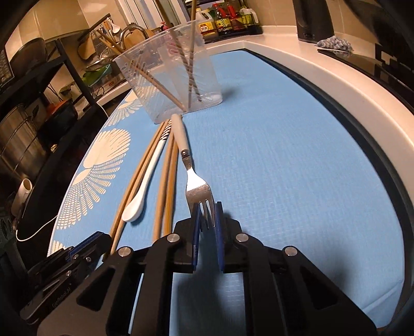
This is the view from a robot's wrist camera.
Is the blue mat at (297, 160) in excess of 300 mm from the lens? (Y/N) N.
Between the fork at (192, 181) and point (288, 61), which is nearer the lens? The closer one is the fork at (192, 181).
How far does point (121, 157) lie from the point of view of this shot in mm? Maybe 252 mm.
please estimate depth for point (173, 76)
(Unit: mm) Approximately 226 mm.
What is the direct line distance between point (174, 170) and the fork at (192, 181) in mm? 34 mm
